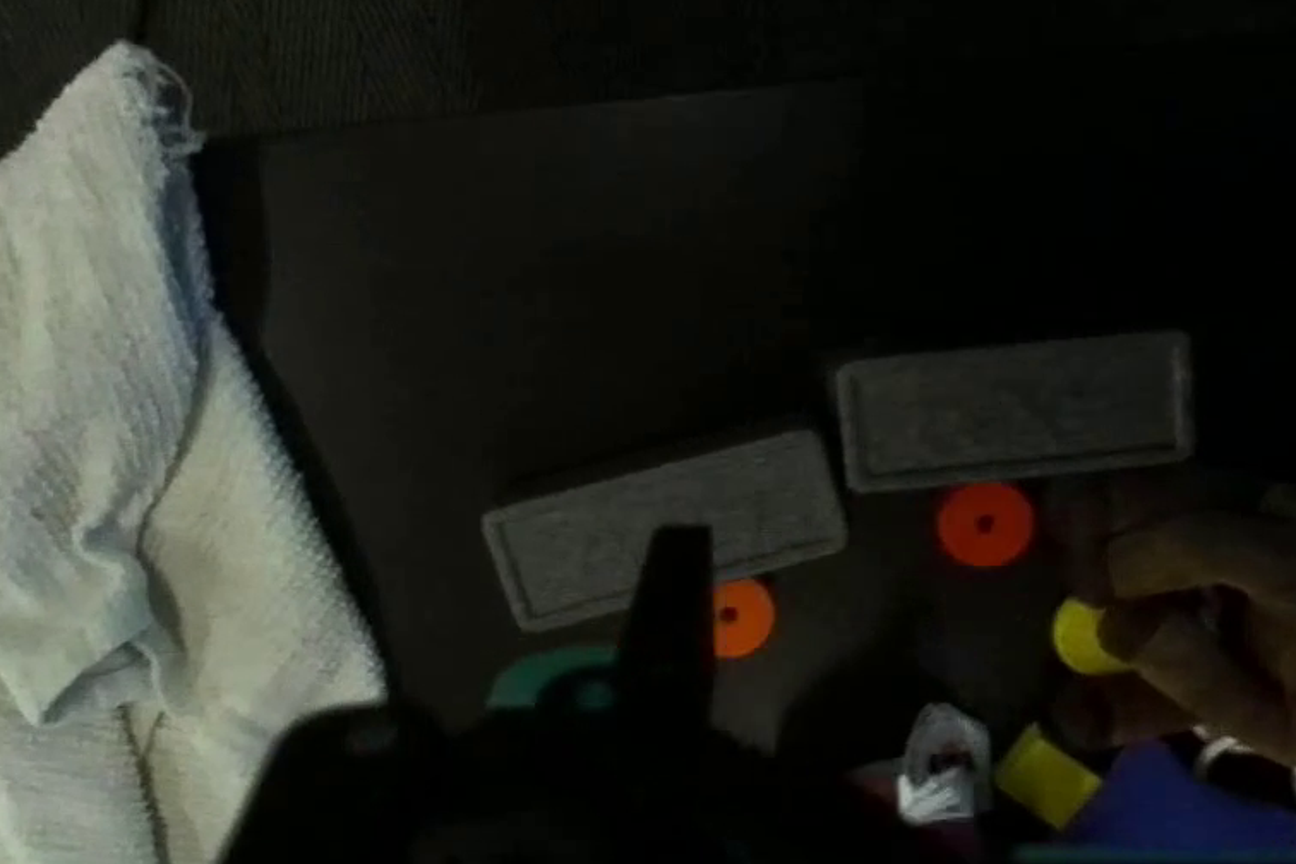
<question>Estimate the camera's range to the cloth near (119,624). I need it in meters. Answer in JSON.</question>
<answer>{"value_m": 0.438}</answer>
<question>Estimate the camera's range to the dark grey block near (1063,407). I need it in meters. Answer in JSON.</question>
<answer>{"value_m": 0.443}</answer>
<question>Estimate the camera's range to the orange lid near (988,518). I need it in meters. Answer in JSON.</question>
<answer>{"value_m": 0.475}</answer>
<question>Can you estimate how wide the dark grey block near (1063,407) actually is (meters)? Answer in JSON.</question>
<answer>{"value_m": 0.047}</answer>
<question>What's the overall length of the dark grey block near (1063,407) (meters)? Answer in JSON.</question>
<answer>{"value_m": 0.122}</answer>
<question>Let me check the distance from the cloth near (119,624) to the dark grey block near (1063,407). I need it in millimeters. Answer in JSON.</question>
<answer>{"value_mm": 339}</answer>
